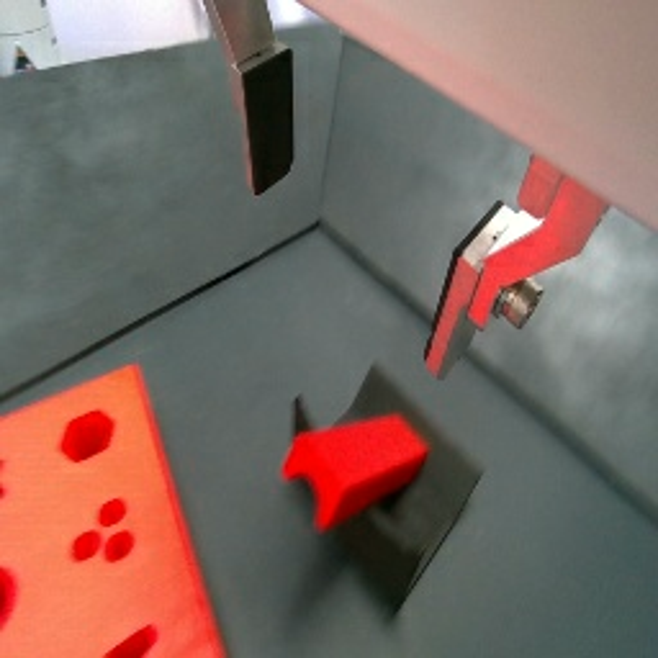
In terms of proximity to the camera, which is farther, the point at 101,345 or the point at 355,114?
the point at 355,114

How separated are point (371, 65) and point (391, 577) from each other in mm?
506

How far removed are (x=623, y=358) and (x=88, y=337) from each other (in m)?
0.53

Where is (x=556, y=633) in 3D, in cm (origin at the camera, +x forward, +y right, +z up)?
(29.7, 17.5, -16.9)

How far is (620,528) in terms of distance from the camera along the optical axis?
0.35 meters

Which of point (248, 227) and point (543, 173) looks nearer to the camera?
point (543, 173)

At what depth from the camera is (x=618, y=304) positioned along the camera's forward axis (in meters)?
0.39

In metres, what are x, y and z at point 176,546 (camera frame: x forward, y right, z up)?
(0.258, -0.094, -0.104)

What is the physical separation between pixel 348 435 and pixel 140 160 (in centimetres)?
33.3

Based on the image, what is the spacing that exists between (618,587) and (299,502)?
262 mm

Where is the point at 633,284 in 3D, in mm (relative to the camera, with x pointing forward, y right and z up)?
(390, 305, 35)

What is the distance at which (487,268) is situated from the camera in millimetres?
103

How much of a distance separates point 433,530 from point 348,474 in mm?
131

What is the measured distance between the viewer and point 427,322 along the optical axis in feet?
1.58

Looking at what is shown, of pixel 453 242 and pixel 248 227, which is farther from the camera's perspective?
pixel 248 227

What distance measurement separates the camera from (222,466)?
0.35m

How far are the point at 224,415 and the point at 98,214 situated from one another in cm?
20.6

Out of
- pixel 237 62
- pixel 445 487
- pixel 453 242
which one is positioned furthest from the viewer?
pixel 453 242

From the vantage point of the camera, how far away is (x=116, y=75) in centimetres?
42.8

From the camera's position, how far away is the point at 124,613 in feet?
0.77

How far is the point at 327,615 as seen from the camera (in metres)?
0.29

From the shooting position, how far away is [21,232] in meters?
0.38

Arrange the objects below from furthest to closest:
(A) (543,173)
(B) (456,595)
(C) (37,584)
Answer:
(B) (456,595) → (C) (37,584) → (A) (543,173)
